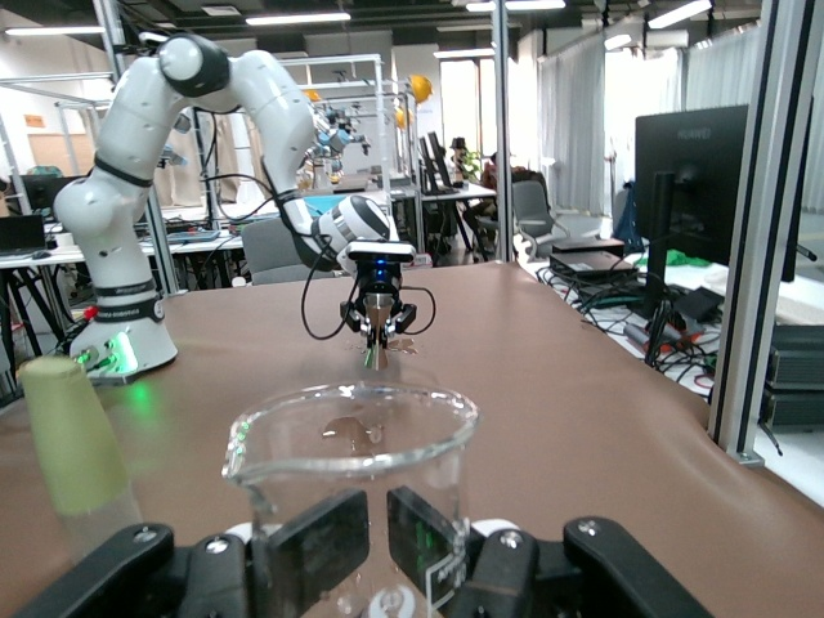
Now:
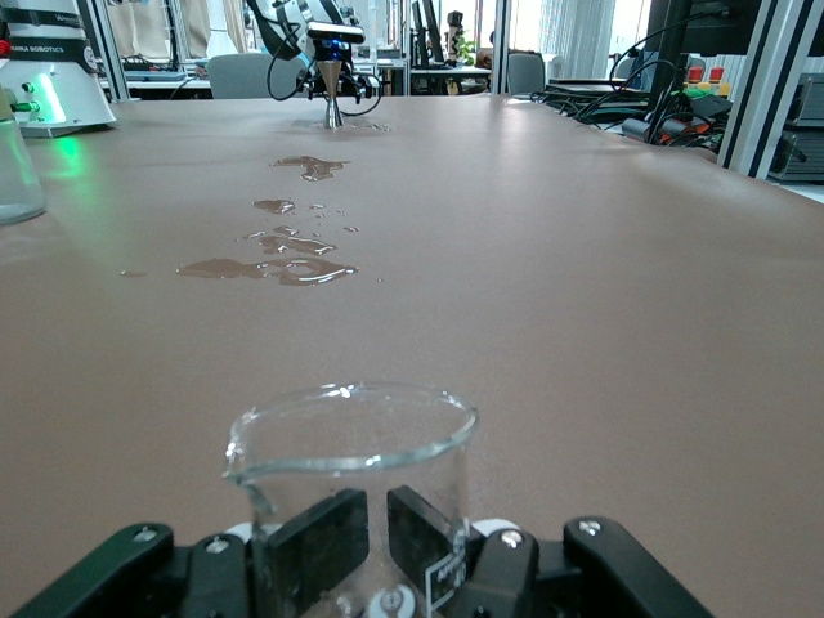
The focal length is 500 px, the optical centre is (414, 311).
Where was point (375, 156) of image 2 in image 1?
hidden
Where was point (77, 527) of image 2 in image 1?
out of view
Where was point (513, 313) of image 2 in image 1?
out of view
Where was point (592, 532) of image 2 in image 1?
on the gripper
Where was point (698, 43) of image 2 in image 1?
[682, 245]
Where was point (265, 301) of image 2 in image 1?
out of view
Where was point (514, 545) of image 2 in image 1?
on the gripper
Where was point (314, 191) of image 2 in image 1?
hidden
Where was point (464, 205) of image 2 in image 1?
[492, 510]
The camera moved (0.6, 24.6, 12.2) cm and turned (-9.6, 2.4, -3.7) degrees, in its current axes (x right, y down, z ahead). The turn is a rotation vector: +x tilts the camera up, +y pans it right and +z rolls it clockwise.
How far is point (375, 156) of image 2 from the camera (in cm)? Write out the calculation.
Same point in image 1: hidden, so can't triangulate
Depth by eye ≈ 72.6 cm
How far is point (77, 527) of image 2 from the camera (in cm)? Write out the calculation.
Same point in image 1: out of view, so can't triangulate
Depth by eye ≈ 16.9 cm
